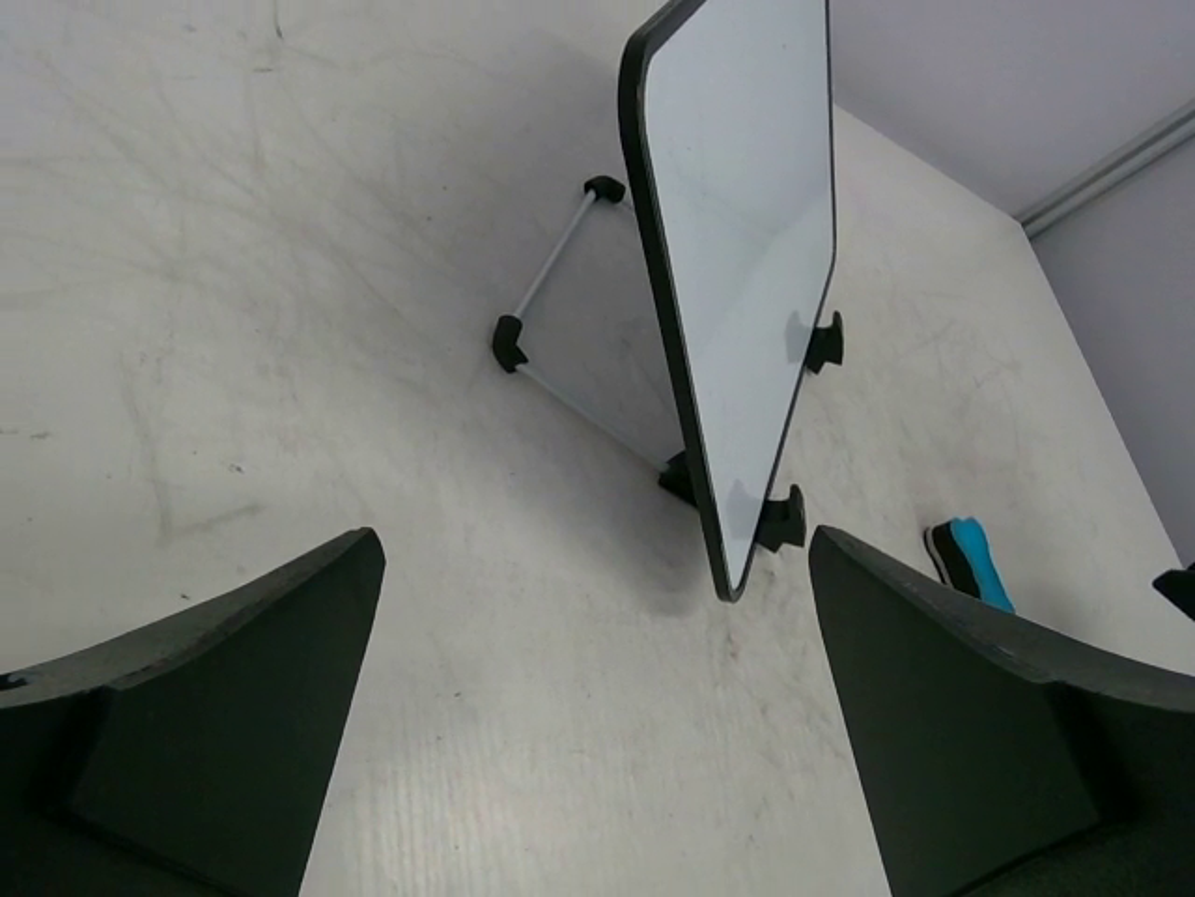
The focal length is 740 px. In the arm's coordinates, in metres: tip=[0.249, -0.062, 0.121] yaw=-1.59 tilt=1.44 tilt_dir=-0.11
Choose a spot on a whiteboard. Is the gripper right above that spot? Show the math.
Whiteboard: pixel (723, 83)
Where the gripper would land: (399, 666)
Error right in the picture ≈ 0.033 m
Error up in the picture ≈ 0.154 m
Picture right, in the arm's axes = (cos(yaw), sin(yaw)) = (cos(-1.59), sin(-1.59)) = (-0.019, -1.000)
Picture up, in the arm's axes = (-sin(yaw), cos(yaw)) = (1.000, -0.019)
Move = error right × picture right + error up × picture up = 0.033 × (-0.019, -1.000) + 0.154 × (1.000, -0.019) = (0.153, -0.036) m
Target = tip + move = (0.249, -0.062) + (0.153, -0.036) = (0.402, -0.098) m
Distance to move = √(0.153² + (-0.036)²) = 0.157 m
Lined up (within 0.02 m)? 0.157 ≥ 0.02, so no
